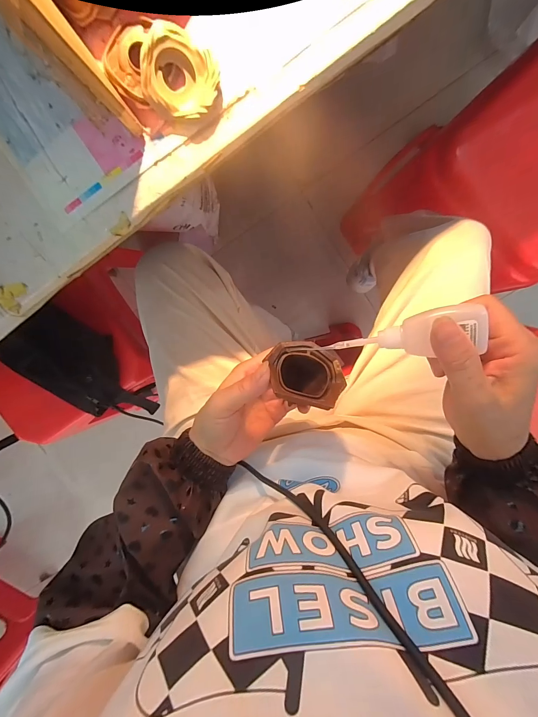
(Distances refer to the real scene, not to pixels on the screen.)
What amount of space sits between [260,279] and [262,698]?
0.887 metres

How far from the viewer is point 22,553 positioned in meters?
1.144

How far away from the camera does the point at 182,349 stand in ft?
1.282

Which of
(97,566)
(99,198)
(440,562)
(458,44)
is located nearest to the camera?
(440,562)

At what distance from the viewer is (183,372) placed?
386mm

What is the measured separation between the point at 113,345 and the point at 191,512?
353mm

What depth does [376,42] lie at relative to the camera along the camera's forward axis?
219mm

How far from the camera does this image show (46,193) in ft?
0.773

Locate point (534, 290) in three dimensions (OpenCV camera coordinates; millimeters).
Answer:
(884, -227, 1025)

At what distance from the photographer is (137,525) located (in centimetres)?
26.4

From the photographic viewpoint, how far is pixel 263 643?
15.0cm

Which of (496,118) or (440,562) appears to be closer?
(440,562)

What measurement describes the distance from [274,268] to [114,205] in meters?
0.720

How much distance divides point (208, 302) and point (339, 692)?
0.368m

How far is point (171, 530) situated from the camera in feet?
0.891

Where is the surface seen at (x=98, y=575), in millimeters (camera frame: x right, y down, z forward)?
(-148, 189, 268)

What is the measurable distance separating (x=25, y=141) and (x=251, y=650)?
360 mm

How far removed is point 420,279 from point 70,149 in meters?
0.385

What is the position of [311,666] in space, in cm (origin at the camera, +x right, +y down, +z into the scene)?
(2.0, 14.5, 14.4)

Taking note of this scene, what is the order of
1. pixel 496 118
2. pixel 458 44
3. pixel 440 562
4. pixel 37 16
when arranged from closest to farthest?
pixel 37 16 → pixel 440 562 → pixel 496 118 → pixel 458 44

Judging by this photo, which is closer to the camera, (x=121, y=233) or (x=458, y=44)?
(x=121, y=233)

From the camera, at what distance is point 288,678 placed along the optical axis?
0.142 m

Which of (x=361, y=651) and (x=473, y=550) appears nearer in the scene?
(x=361, y=651)
